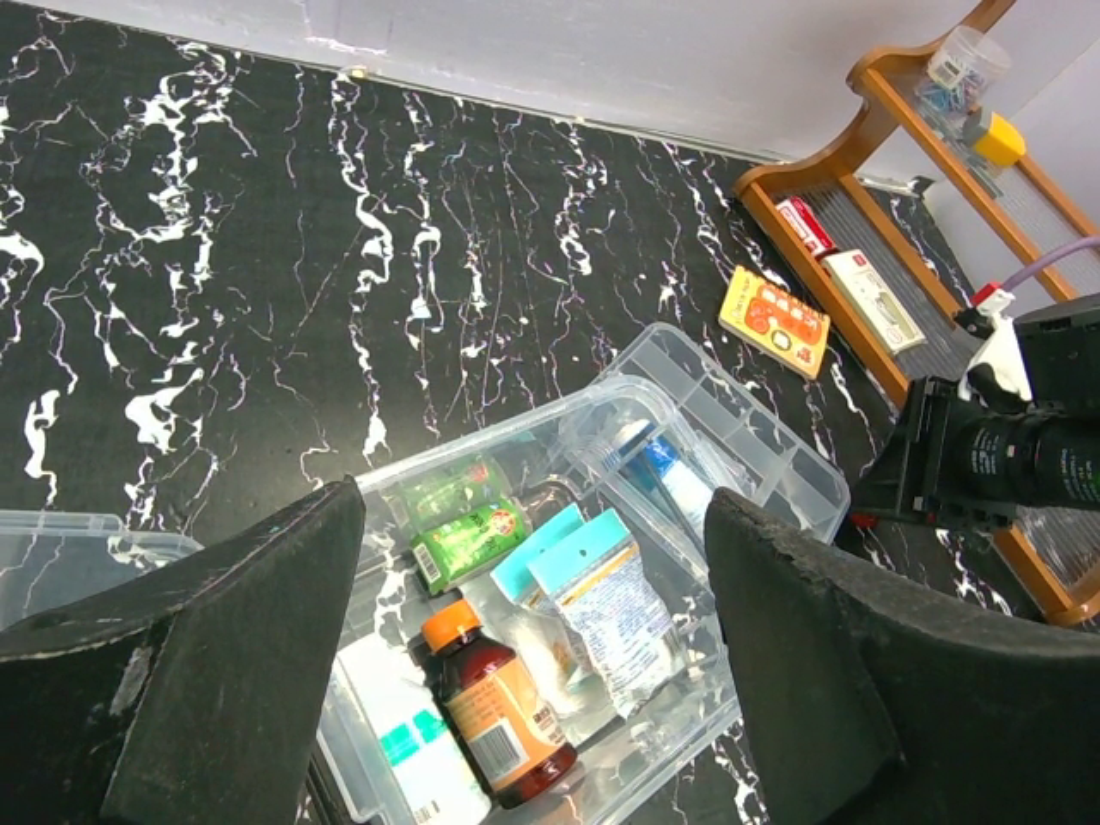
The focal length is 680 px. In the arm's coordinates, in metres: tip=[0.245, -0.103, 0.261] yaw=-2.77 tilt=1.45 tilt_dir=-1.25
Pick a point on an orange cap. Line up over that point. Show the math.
Orange cap: at (456, 619)
Going straight down, the gripper lands at: (369, 679)
Offset right in the picture ≈ 0.042 m
Offset up in the picture ≈ 0.035 m
Picture right, in the arm's axes = (cos(yaw), sin(yaw)) = (cos(-2.77), sin(-2.77)) = (-0.932, -0.363)
Picture up, in the arm's axes = (-sin(yaw), cos(yaw)) = (0.363, -0.932)
Move = offset right · picture right + offset up · picture up = 0.042 · (-0.932, -0.363) + 0.035 · (0.363, -0.932) = (-0.026, -0.048) m
Goal = tip + move = (0.245, -0.103) + (-0.026, -0.048) = (0.219, -0.151) m
Length of the move = √((-0.026)² + (-0.048)²) = 0.055 m
Lined up before the move (within 0.02 m)? 0.055 ≥ 0.02, so no
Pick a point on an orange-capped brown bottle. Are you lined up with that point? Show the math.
Orange-capped brown bottle: at (509, 729)
Going straight down, the gripper lands at: (369, 679)
Offset right in the picture ≈ 0.068 m
Offset up in the picture ≈ -0.018 m
Picture right, in the arm's axes = (cos(yaw), sin(yaw)) = (cos(-2.77), sin(-2.77)) = (-0.932, -0.363)
Picture up, in the arm's axes = (-sin(yaw), cos(yaw)) = (0.363, -0.932)
Move = offset right · picture right + offset up · picture up = 0.068 · (-0.932, -0.363) + (-0.018) · (0.363, -0.932) = (-0.070, -0.008) m
Goal = tip + move = (0.245, -0.103) + (-0.070, -0.008) = (0.175, -0.111) m
Length of the move = √((-0.070)² + (-0.008)²) = 0.070 m
Lined up (within 0.02 m)? 0.070 ≥ 0.02, so no
